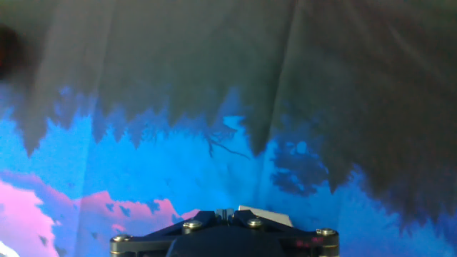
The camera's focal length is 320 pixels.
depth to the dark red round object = 40.5 cm
